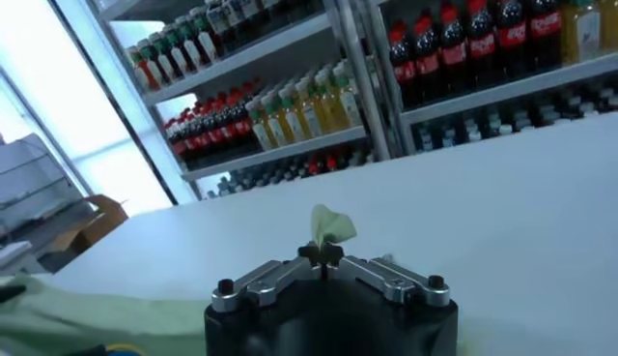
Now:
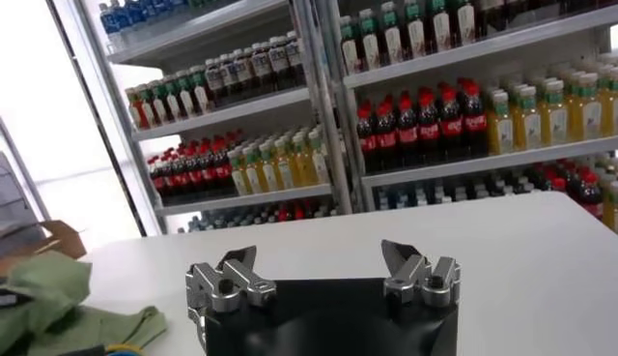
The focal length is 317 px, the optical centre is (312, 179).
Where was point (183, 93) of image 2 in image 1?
[187, 43]
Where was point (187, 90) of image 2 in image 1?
[191, 38]
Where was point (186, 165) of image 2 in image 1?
[204, 125]
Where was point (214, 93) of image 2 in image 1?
[220, 37]
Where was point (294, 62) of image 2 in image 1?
out of view
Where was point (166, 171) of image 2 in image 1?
[185, 134]
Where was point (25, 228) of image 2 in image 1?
[74, 205]
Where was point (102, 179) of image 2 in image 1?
[130, 149]
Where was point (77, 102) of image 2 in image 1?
[90, 73]
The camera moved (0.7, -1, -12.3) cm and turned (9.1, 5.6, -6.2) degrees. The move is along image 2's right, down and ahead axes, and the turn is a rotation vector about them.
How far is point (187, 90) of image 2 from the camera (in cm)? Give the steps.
In image 1: (191, 38)
Lens distortion: small
Without the rotation = (191, 38) rotated by (-9.1, -5.6, 6.2) degrees = (176, 77)
Parallax in y = 77 - 90 = -13 px
Pixels from centre = 77 - 179 = -102 px
Depth = (focal length * move down - pixels from centre * move ahead) / parallax = (317 * (-1) - (-102) * (-12.3)) / (-13) = (-317 - 1254.6) / (-13) = -1571.6 / (-13) = 120.9 cm
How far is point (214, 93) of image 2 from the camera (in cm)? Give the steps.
In image 1: (220, 37)
Lens distortion: small
Without the rotation = (220, 37) rotated by (-9.1, -5.6, 6.2) degrees = (205, 80)
Parallax in y = 80 - 93 = -13 px
Pixels from centre = 80 - 179 = -99 px
Depth = (focal length * move down - pixels from centre * move ahead) / parallax = (317 * (-1) - (-99) * (-12.3)) / (-13) = (-317 - 1217.7) / (-13) = -1534.7 / (-13) = 118.1 cm
